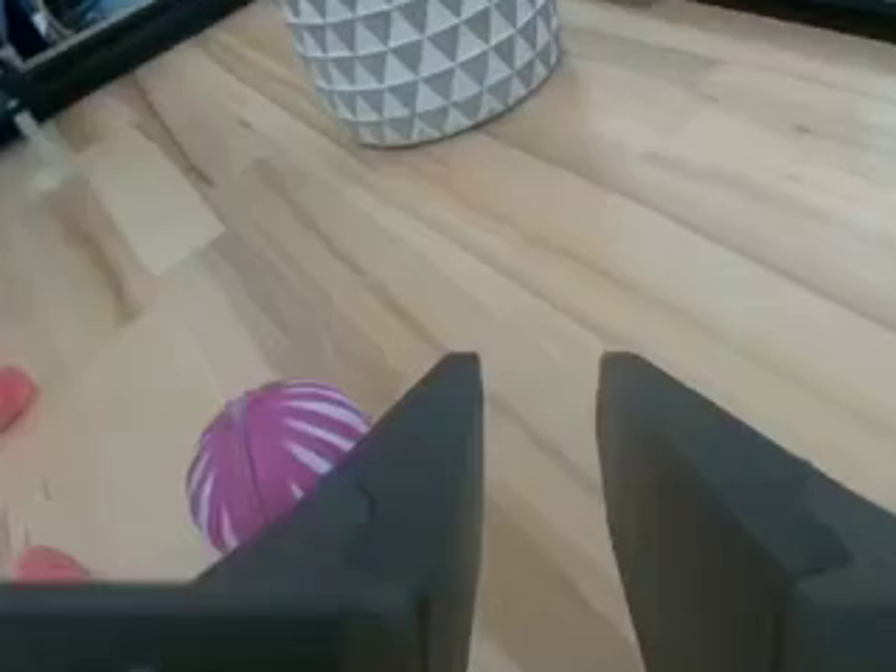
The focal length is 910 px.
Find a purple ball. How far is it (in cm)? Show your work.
Position in the image: (282, 434)
Opposite edges: (194, 522), (331, 385)
Apparent size = √((331 − 194)² + (522 − 385)²) = 194 px
Real size ≈ 5.3 cm
Distance = focal length × real size / apparent size = 910 × 5.3 / 194 = 24.9 cm
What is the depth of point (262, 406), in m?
0.262
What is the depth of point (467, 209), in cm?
38.4
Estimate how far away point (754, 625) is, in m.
0.064
